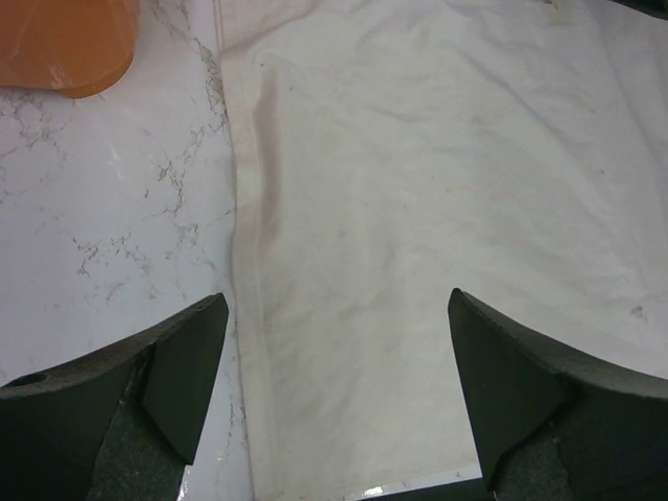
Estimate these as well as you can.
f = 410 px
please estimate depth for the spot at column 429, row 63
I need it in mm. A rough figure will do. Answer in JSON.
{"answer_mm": 429}
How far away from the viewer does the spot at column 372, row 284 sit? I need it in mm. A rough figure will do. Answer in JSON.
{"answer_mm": 368}
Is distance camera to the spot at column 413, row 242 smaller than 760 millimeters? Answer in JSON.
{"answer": true}
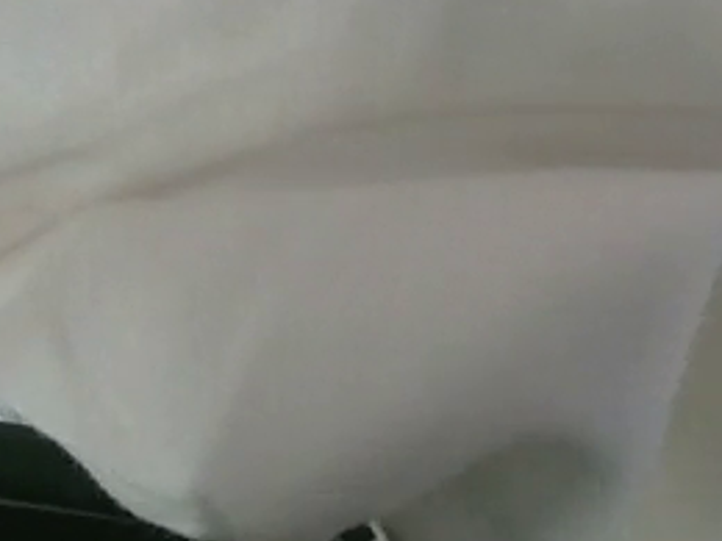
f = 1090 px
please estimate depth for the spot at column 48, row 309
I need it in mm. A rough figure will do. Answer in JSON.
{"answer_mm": 140}
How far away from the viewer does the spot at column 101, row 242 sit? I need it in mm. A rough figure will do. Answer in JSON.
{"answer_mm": 137}
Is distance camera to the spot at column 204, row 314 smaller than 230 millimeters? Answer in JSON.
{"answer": true}
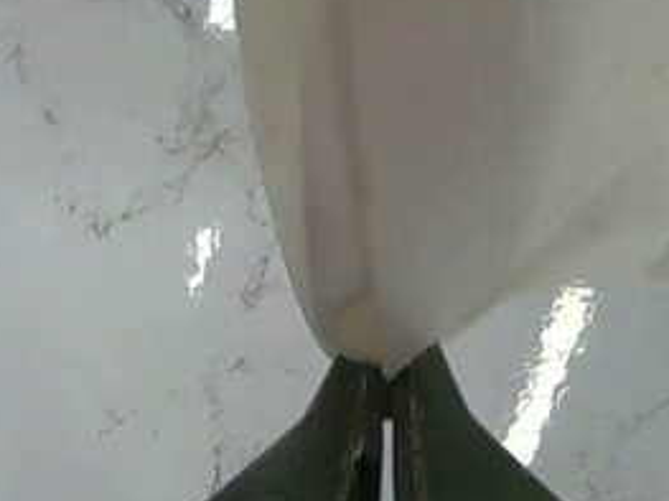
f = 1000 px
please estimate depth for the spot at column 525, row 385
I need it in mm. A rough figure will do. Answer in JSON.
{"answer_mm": 204}
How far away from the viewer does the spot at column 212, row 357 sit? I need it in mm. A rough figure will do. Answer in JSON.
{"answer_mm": 209}
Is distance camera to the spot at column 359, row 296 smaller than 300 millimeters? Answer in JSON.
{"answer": true}
